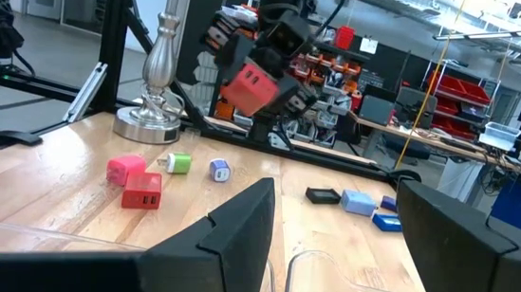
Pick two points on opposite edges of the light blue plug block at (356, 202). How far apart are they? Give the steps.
True size ≈ 6.4 cm
Endpoints: (341, 199), (375, 206)
Size in pixels = √((375 − 341)² + (206 − 199)²) = 35 px
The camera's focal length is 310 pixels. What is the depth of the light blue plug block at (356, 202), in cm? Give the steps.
Distance from the camera = focal length × true size / size in pixels = 310 × 6.4 / 35 = 56.7 cm
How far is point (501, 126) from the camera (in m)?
2.437
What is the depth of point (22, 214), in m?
0.323
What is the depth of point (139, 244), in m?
0.333
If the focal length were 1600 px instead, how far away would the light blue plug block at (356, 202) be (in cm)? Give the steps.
Distance from the camera = focal length × true size / size in pixels = 1600 × 6.4 / 35 = 292.6 cm
